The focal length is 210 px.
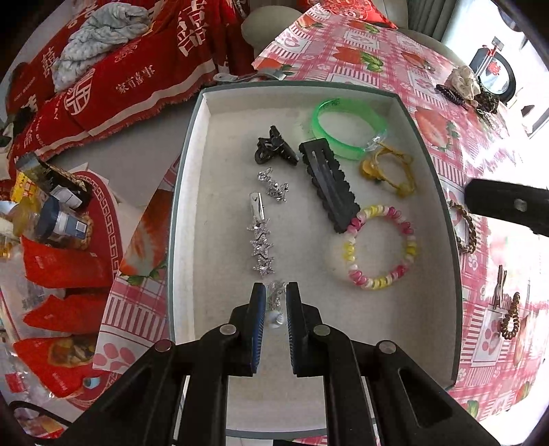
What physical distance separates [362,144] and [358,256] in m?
0.108

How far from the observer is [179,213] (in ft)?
0.450

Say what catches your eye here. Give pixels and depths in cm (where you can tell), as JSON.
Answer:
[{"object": "star clip", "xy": [261, 240], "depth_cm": 15.4}, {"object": "green bangle", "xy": [348, 129]}, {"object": "tray", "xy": [187, 178], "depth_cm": 15.1}, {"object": "tablecloth", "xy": [429, 103], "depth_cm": 21.0}]

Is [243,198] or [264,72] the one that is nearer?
[243,198]

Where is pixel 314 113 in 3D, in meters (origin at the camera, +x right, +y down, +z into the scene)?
(0.035, -0.114, 0.174)

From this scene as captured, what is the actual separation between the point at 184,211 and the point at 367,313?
0.156 m

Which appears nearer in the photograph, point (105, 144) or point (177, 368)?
point (177, 368)

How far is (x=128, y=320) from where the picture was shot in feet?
0.424

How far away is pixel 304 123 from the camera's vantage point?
18.5cm

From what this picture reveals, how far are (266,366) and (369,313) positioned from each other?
0.086m

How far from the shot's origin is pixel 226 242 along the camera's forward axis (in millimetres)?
158

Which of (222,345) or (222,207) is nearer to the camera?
(222,345)

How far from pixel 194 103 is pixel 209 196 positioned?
1027mm

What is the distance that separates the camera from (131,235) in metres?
0.409

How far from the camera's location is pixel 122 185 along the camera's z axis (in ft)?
2.623

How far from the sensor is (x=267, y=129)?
0.605ft

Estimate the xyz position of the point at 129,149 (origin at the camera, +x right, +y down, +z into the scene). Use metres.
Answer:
(-0.768, -0.443, 0.842)

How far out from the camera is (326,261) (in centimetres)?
15.1
